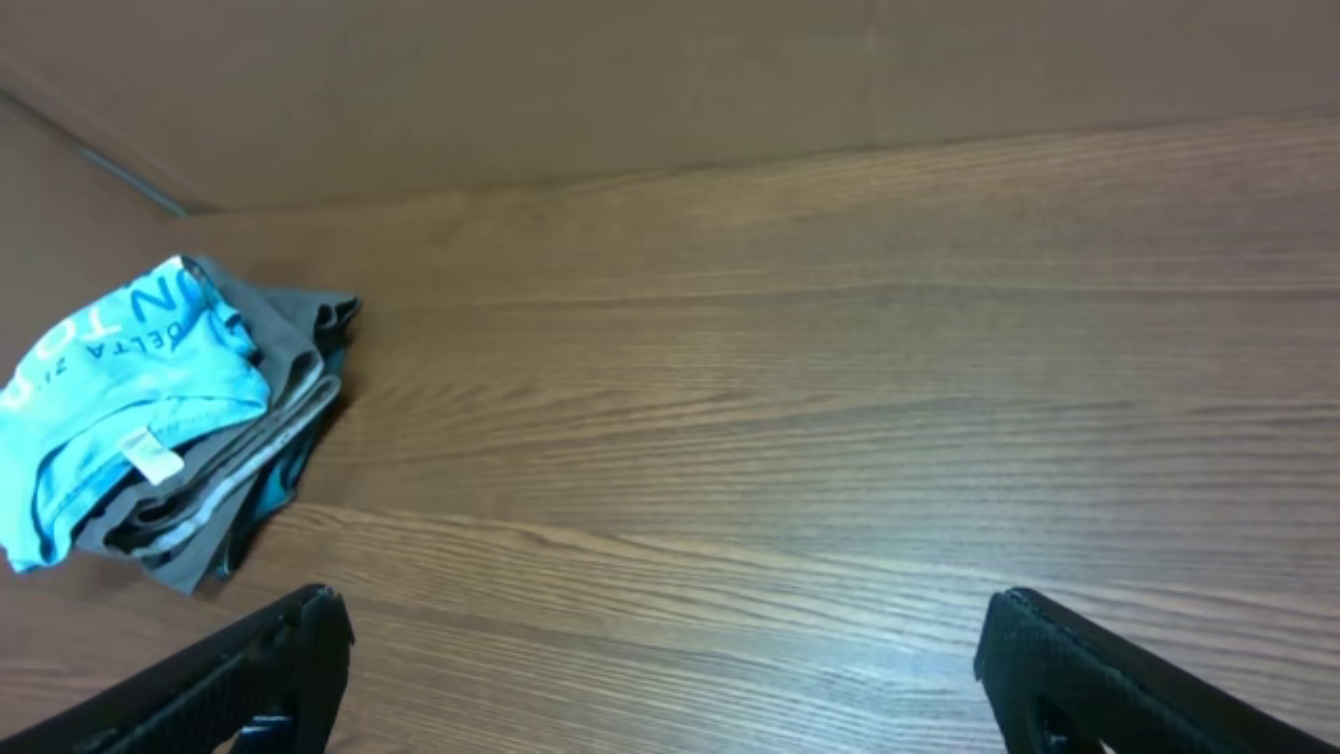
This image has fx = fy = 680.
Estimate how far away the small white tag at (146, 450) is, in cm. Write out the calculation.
Actual size ≈ 4.6 cm
Edge pixels: (129, 434), (171, 475)
Apparent size = √((171 - 129)² + (475 - 434)²) = 59 px
Depth = focal length × actual size / apparent size = 680 × 4.6 / 59 = 53.0 cm
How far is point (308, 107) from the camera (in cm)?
68.7
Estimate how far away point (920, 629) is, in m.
0.41
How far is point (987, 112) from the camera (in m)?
0.56
